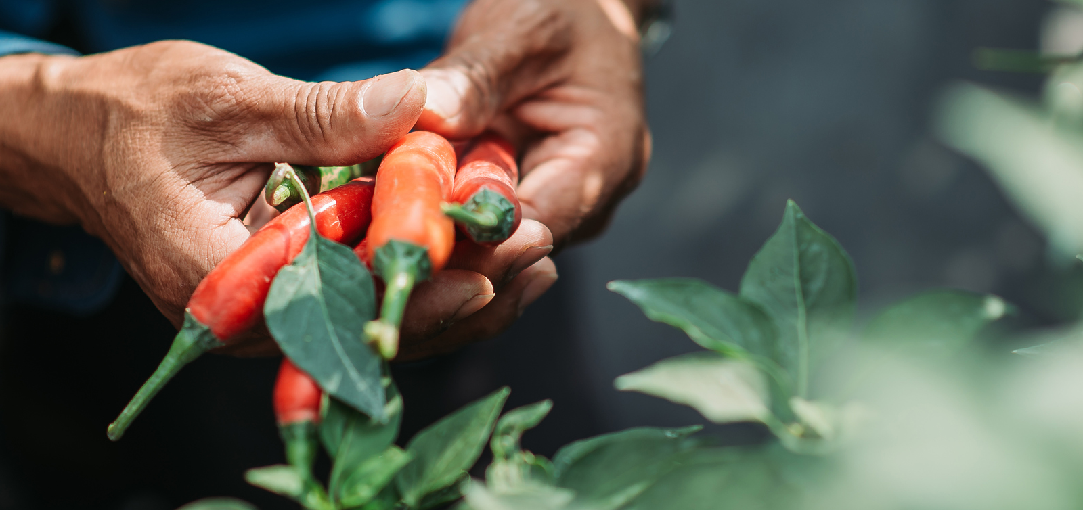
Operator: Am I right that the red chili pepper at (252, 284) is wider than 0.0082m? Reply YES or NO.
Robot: YES
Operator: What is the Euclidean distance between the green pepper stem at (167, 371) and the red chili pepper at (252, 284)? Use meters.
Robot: The distance of the green pepper stem at (167, 371) from the red chili pepper at (252, 284) is about 0.039m.
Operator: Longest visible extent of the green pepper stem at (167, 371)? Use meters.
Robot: The longest visible dimension of the green pepper stem at (167, 371) is 0.050m.
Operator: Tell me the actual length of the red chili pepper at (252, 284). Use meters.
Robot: Taking its longest dimension, the red chili pepper at (252, 284) measures about 0.130m.
